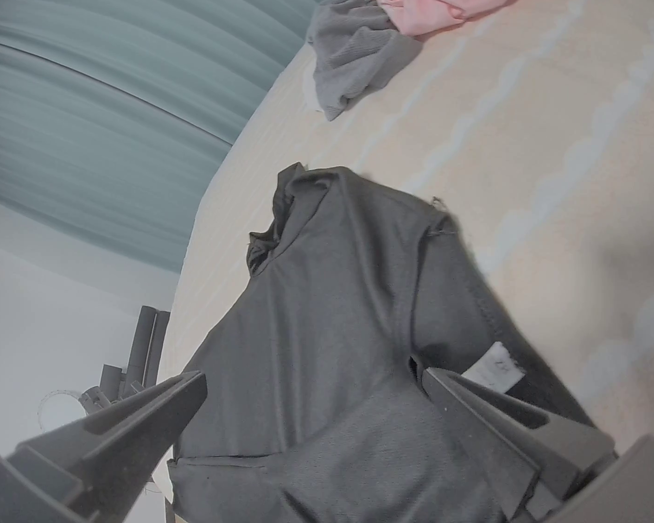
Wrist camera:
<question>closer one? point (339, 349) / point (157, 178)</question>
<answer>Comparing how far point (339, 349) and point (157, 178) are from the camera, the nearer is point (339, 349).</answer>
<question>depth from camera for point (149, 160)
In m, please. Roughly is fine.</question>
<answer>The scene depth at point (149, 160) is 1.36 m.</answer>
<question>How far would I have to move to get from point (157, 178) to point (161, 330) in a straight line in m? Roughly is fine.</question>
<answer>Between point (157, 178) and point (161, 330), the distance is 1.41 m.</answer>
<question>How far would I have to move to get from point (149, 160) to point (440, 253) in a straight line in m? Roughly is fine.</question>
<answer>The estimated distance from point (440, 253) to point (149, 160) is 1.94 m.</answer>
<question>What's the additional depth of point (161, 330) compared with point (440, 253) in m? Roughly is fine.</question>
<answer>How much farther point (161, 330) is than point (440, 253) from the camera: 1.83 m.</answer>
